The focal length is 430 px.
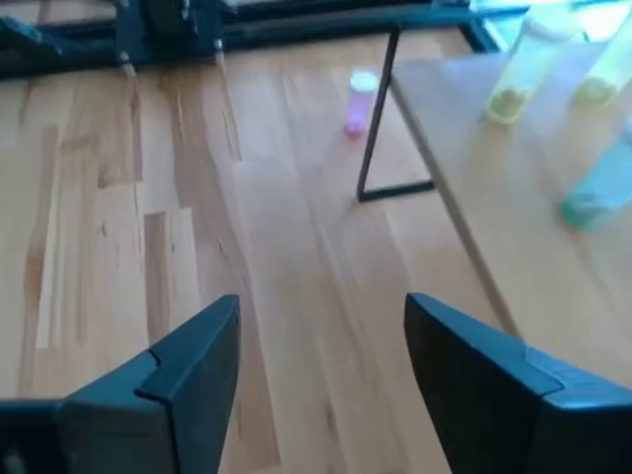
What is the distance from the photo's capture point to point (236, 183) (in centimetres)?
41.3

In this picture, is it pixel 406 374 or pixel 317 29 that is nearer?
pixel 406 374

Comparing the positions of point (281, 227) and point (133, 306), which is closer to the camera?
point (133, 306)

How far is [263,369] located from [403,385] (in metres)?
0.11

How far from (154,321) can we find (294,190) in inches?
6.89

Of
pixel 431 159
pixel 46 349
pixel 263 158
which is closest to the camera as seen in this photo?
pixel 431 159

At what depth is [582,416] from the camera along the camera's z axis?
0.05 meters

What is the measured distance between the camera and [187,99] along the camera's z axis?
1.536ft

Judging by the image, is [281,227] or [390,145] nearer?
[281,227]

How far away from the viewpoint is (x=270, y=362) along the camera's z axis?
1.074 ft

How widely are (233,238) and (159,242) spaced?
6.6 cm

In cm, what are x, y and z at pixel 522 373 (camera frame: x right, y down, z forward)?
(3.2, 2.1, 6.7)

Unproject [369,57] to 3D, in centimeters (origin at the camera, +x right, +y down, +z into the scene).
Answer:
(6.4, -21.8, 52.1)

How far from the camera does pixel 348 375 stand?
32.7 cm

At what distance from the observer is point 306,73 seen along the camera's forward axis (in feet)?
1.64

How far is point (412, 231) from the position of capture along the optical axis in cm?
39.7

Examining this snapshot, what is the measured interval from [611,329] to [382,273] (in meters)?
0.19

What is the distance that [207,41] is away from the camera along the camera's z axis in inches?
19.07

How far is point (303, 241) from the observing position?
38.5 cm

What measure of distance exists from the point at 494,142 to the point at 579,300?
0.10 m

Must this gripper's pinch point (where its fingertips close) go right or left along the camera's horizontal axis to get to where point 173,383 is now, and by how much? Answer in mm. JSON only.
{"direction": "left", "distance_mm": 25}

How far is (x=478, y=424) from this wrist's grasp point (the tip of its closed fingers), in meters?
0.04

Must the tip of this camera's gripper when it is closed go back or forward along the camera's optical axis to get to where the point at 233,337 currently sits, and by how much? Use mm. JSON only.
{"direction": "back", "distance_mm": 17}

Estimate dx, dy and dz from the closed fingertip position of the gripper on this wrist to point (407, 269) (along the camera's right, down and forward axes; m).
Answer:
(0.075, 0.009, 0.267)

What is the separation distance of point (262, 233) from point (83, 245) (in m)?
0.16

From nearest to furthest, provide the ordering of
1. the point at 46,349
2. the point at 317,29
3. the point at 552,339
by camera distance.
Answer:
the point at 552,339
the point at 46,349
the point at 317,29

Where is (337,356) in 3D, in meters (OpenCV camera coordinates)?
(0.016, 0.093, 0.334)
